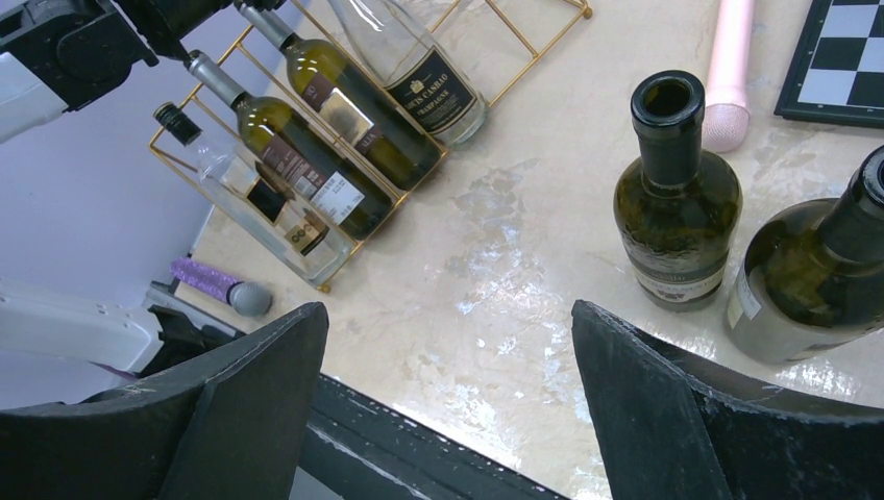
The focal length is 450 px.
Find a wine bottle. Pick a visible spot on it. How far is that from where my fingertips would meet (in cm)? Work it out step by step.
Where the fingertips would meet: pixel (444, 336), depth ~ 14.8 cm
Wine bottle: pixel (407, 59), depth ~ 51.5 cm
Forward = object depth - fingertip depth = 51.5 - 14.8 = 36.7 cm
Right of the fingertips ~ -4.8 cm
Down from the fingertips ~ -25.1 cm
Total distance = sqrt(forward**2 + right**2 + down**2) = sqrt(36.7**2 + (-4.8)**2 + (-25.1)**2) = 44.7 cm
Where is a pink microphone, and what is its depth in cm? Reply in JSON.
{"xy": [726, 124], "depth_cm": 42.1}
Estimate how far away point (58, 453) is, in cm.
4.7
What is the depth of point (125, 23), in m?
0.336
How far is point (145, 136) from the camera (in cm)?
75.4
